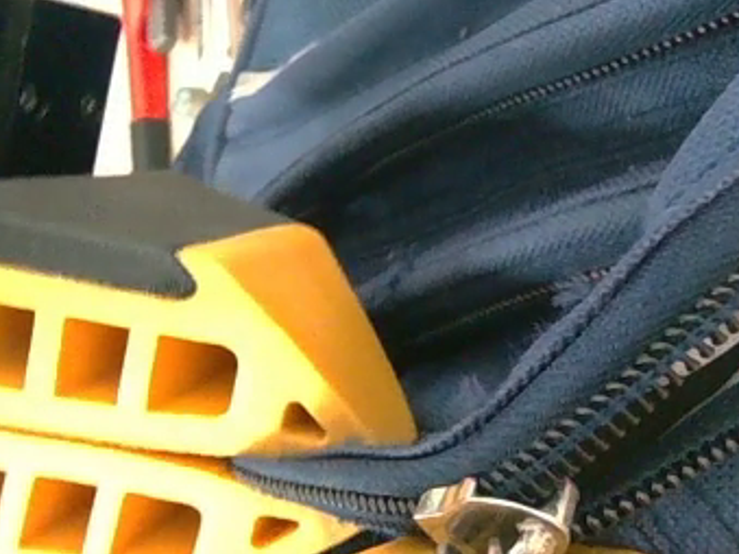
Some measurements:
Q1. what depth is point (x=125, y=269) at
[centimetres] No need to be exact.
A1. 10 centimetres.

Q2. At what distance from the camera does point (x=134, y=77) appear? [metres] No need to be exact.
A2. 0.51 metres.

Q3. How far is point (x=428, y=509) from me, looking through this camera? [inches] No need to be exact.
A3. 3 inches.

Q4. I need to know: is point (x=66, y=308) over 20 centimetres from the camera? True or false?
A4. False.

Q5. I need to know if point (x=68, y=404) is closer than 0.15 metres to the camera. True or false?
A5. True.

